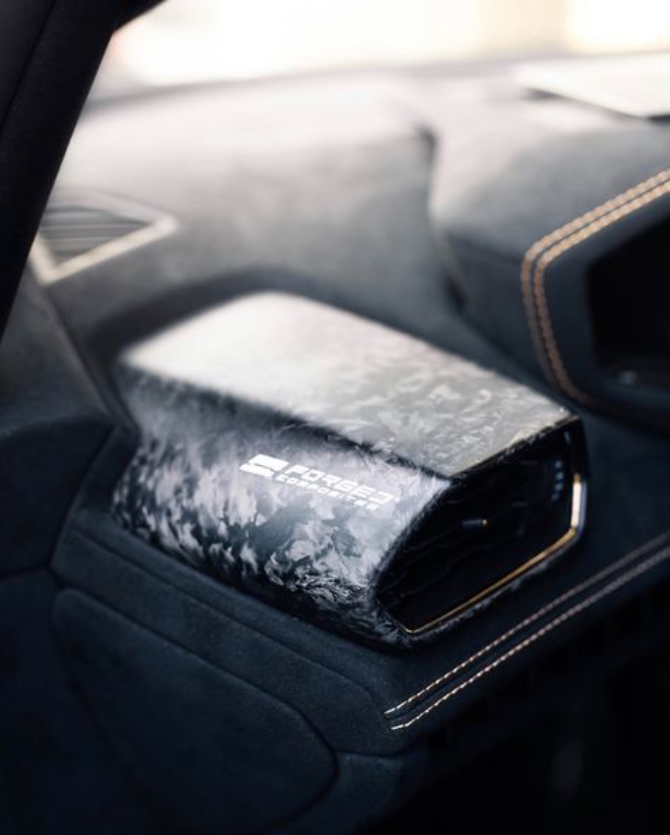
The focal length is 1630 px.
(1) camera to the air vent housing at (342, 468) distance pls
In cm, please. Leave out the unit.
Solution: 69.4
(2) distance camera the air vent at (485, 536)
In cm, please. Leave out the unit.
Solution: 73.1
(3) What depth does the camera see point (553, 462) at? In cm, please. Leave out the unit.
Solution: 74.5
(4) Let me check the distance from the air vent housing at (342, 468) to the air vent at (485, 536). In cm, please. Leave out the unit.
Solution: 8.0
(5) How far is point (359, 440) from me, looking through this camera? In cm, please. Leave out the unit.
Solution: 69.7
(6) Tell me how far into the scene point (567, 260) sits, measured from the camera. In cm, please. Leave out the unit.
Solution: 77.8
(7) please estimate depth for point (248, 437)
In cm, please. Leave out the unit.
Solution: 72.2
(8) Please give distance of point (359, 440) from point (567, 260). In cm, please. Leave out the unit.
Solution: 15.4
